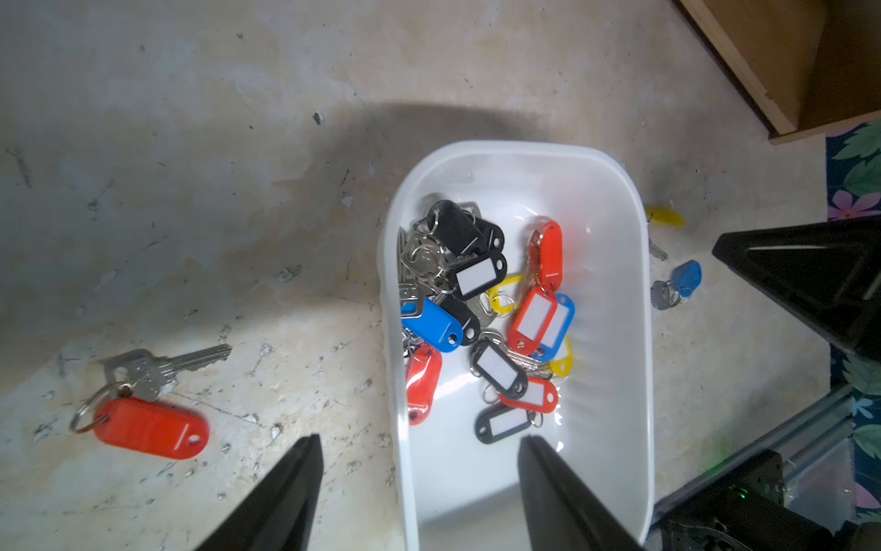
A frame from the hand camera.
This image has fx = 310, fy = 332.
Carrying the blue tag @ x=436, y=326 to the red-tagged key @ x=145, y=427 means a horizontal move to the left in the frame.
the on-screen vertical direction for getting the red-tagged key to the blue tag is up
